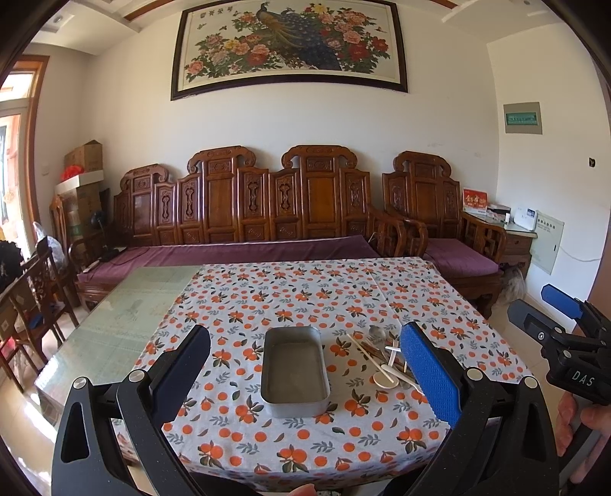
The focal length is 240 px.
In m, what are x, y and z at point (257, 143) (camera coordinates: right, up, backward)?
(-0.338, 0.834, -1.513)

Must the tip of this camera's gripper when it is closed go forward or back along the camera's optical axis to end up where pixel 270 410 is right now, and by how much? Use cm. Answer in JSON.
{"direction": "forward", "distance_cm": 22.1}

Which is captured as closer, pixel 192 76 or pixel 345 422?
pixel 345 422

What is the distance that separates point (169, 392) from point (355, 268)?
35.52 inches

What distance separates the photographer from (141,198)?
1.540m

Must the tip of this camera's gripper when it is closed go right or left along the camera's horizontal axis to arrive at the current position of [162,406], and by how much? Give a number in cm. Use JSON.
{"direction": "left", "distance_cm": 5.2}

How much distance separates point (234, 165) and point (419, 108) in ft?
4.958

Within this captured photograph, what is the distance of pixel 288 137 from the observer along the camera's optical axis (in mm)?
1507

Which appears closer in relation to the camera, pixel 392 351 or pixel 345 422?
pixel 345 422

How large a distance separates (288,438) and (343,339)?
0.295 meters

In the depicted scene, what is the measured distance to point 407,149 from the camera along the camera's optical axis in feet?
5.056

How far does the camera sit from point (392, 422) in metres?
0.336

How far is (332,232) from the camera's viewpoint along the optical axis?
1629 millimetres

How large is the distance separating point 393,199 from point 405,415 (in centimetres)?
153.0

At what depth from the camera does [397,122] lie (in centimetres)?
146.4

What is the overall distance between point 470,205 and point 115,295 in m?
2.419

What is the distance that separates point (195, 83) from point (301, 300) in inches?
69.67

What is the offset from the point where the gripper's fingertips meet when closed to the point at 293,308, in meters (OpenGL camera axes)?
(-0.033, -0.111, -0.564)

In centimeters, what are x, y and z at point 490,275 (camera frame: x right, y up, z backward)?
(114.7, -9.7, -111.4)

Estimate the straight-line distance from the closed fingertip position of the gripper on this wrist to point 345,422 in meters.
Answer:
0.350

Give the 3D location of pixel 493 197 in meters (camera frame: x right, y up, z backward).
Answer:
(1.796, 0.589, -1.645)

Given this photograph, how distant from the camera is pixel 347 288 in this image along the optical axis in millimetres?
794

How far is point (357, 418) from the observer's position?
354 millimetres

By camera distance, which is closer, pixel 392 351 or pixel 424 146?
pixel 392 351

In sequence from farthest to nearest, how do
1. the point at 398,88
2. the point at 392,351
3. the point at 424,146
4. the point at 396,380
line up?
the point at 424,146 > the point at 398,88 > the point at 392,351 > the point at 396,380

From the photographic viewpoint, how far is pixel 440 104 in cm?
138.1

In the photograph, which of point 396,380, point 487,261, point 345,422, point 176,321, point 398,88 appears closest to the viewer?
point 345,422
